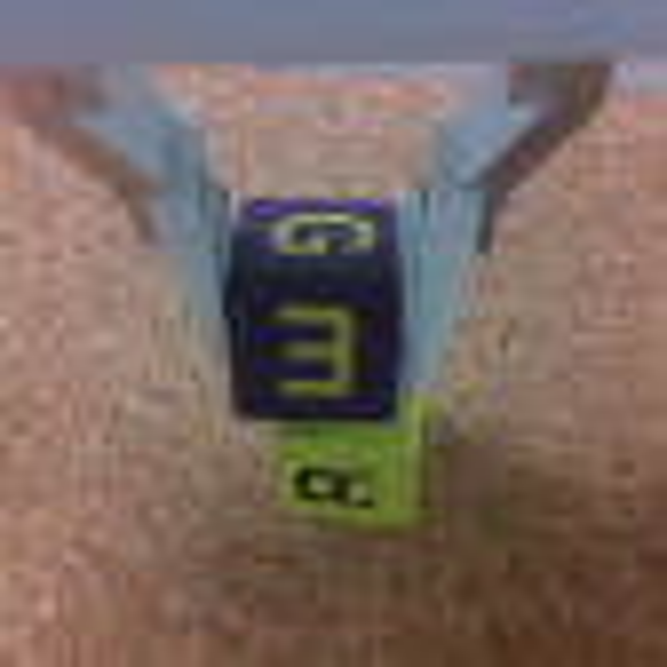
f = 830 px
1. which one closer to camera, the surface at (337, 154) or the surface at (138, 297)?
the surface at (138, 297)
2. In this photo, does the surface at (631, 273) lie less than 10 cm from the point the shot was taken from? (yes/no)
no
3. Which is the far one, the surface at (551, 400) or the surface at (305, 226)?
the surface at (551, 400)
